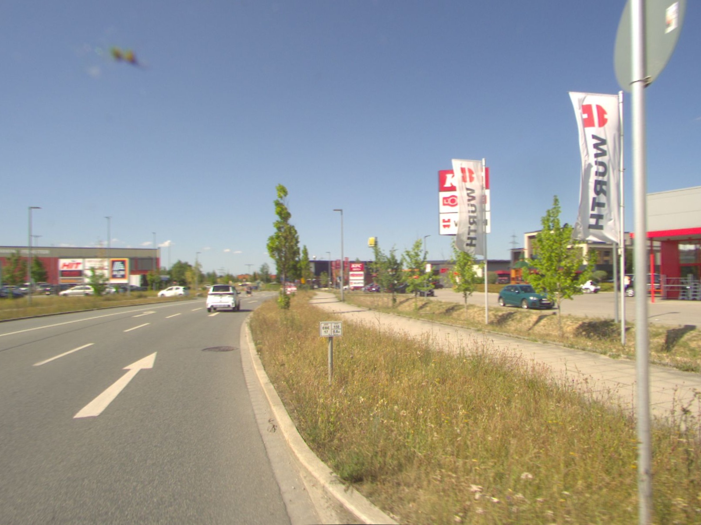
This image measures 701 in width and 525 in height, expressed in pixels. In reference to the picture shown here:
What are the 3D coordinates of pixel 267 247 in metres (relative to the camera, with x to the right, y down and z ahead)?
(-3.59, -0.62, 18.76)

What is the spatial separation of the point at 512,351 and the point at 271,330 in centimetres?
566

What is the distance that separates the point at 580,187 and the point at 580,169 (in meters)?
0.48

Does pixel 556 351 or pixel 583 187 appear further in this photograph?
pixel 583 187

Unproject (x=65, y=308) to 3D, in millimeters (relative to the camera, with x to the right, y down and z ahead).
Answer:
(-16942, 2635, 25805)

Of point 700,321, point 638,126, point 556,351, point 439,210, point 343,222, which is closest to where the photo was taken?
point 638,126

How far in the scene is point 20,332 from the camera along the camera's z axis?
516 inches

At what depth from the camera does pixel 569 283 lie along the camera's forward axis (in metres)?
14.7

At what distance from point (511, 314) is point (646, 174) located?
902 inches

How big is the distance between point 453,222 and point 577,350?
65132 millimetres

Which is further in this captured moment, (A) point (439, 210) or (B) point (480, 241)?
(A) point (439, 210)

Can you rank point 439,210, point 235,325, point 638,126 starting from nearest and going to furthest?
point 638,126, point 235,325, point 439,210

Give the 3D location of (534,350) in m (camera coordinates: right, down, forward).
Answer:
(3.53, 1.63, 8.19)

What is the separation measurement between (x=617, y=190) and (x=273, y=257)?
13.1 metres

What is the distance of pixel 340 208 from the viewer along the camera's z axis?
34.7 metres

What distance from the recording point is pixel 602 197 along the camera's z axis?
1141 cm

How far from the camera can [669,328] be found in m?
15.0

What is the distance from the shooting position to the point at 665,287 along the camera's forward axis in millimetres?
30081

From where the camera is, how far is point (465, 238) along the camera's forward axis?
59.1 ft

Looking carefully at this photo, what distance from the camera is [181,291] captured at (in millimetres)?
55245

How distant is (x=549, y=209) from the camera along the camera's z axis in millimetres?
15264

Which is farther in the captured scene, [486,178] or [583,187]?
[486,178]

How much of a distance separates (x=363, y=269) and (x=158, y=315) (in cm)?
4259
